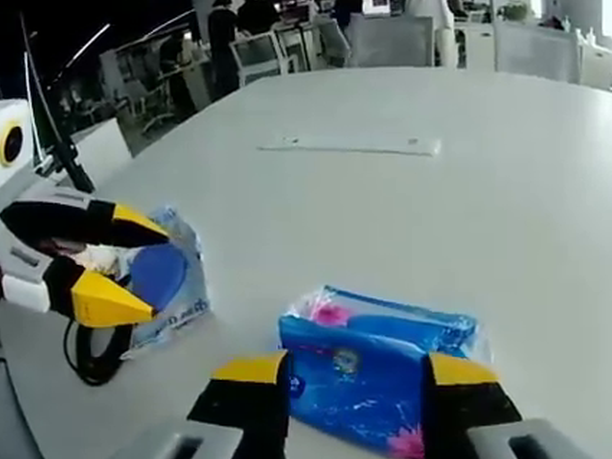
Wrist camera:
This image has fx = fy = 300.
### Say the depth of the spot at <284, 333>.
18.8cm

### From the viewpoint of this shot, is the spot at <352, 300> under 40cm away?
Yes

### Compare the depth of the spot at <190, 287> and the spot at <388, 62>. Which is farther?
The spot at <388, 62>

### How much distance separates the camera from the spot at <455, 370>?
8.4cm

